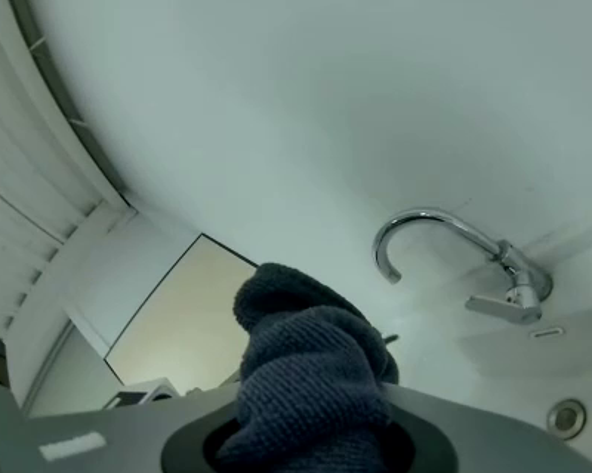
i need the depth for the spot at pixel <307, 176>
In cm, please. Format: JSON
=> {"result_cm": 46.9}
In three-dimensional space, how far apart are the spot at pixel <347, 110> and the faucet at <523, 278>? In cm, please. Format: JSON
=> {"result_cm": 34.6}
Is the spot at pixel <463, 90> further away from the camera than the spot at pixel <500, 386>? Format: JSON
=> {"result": false}
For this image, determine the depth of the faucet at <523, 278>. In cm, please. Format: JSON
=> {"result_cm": 21.0}
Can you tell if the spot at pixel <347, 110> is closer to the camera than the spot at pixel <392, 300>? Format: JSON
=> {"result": true}
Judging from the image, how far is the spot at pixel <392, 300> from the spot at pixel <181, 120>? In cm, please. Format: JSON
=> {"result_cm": 82.1}
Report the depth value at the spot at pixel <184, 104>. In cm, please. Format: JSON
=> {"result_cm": 52.2}
